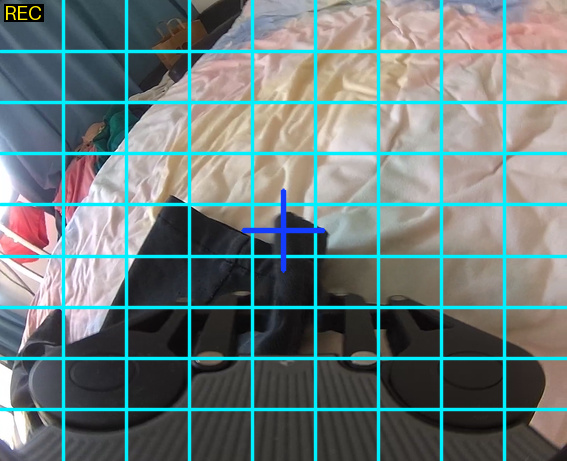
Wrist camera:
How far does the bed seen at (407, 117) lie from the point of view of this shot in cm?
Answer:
20.2
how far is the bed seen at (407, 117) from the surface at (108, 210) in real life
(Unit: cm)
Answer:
47.8
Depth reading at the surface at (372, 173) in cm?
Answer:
19.4
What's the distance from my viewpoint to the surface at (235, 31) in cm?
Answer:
62.7
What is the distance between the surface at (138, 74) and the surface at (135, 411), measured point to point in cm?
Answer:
179.0
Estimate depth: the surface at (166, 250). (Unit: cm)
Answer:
22.7
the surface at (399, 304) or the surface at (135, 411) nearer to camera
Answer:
surface at (135, 411)
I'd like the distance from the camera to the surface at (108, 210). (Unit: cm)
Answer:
39.7
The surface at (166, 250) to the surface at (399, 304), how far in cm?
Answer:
20.9
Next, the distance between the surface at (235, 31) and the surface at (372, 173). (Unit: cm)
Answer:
72.5
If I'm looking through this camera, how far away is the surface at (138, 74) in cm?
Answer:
124.8
